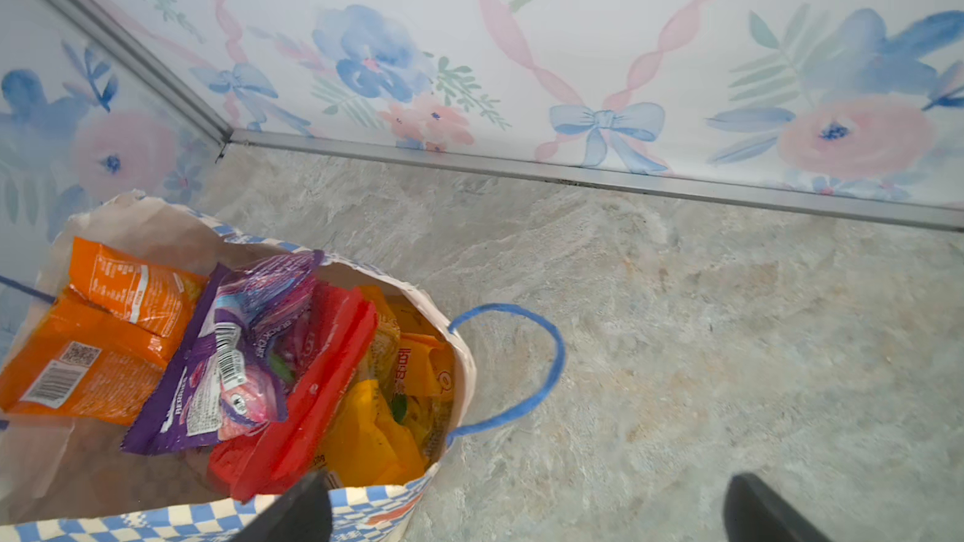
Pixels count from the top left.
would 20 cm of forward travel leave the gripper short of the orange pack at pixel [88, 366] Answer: no
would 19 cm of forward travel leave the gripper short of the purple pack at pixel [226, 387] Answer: no
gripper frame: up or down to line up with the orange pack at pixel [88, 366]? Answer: It's down.
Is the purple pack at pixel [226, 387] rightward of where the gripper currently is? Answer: no
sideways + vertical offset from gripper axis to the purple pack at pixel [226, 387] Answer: Move 17.2 cm left and 7.2 cm down.
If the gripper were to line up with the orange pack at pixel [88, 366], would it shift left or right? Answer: It's left for the orange pack at pixel [88, 366].
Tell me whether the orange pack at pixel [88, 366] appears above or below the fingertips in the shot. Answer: The orange pack at pixel [88, 366] appears above the fingertips in the shot.
